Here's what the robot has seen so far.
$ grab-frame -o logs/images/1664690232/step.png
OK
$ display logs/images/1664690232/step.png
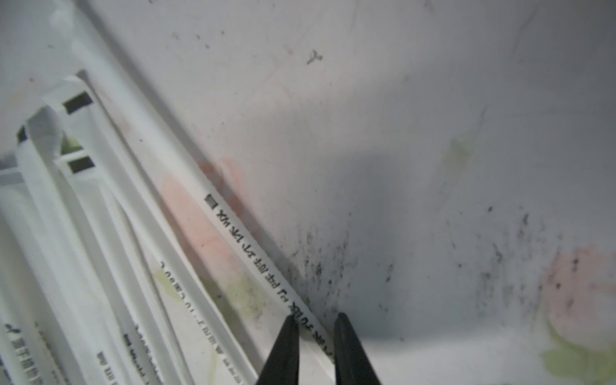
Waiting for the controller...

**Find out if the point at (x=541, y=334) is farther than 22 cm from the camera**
no

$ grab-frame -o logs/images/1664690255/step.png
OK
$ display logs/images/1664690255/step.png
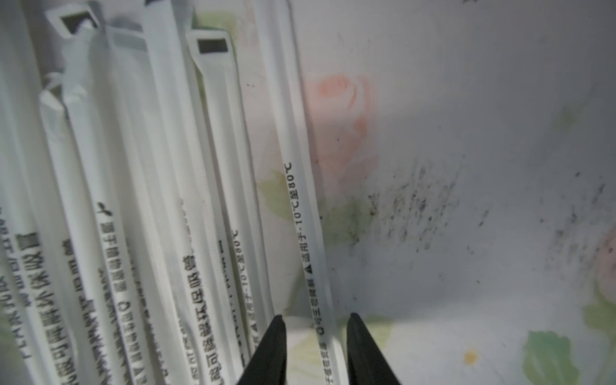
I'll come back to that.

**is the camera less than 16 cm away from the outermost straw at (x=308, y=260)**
yes

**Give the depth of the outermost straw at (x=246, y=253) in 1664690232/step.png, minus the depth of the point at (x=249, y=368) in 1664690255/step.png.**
2.7 cm

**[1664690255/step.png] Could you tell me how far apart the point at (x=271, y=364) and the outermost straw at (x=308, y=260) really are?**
4.1 cm

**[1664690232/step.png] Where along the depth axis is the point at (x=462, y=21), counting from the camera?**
7.6 cm

